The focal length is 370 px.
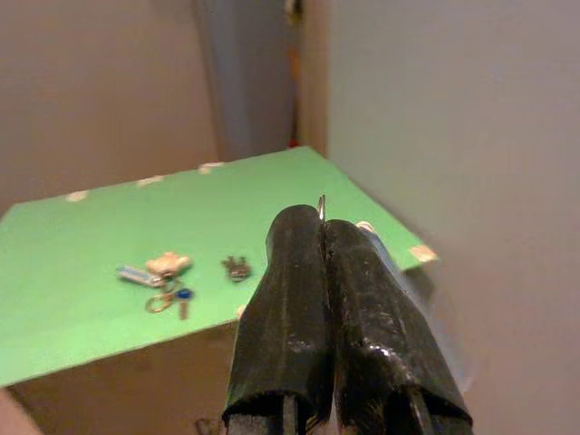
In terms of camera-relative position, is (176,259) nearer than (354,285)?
No

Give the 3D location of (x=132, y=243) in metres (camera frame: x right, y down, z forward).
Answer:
(-0.231, 0.040, 0.532)

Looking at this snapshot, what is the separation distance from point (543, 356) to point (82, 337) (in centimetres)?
47.3

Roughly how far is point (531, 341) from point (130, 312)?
43.0 centimetres

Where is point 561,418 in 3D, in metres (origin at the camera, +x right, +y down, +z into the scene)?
(0.270, 0.202, 0.369)

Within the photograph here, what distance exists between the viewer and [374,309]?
0.198 ft

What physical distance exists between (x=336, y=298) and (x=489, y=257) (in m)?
0.405

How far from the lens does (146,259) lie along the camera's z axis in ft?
1.612

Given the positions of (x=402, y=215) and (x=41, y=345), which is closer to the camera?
(x=41, y=345)

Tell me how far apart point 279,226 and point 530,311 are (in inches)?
15.38

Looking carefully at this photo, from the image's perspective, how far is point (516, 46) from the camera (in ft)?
1.051

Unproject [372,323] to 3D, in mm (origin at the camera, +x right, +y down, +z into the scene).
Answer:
(13, 17, 59)

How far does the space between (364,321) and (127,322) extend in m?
0.398

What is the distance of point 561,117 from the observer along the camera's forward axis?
0.979ft

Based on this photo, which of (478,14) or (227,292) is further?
(227,292)

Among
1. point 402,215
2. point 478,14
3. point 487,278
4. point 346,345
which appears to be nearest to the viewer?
point 346,345

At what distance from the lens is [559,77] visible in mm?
292

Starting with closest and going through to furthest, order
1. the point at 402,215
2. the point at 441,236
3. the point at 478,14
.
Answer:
the point at 478,14 < the point at 441,236 < the point at 402,215

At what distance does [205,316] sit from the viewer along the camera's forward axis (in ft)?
1.284

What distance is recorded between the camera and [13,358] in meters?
0.366

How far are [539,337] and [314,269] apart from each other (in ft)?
1.331

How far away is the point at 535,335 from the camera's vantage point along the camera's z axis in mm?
374

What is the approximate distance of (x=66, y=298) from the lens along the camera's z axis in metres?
0.438
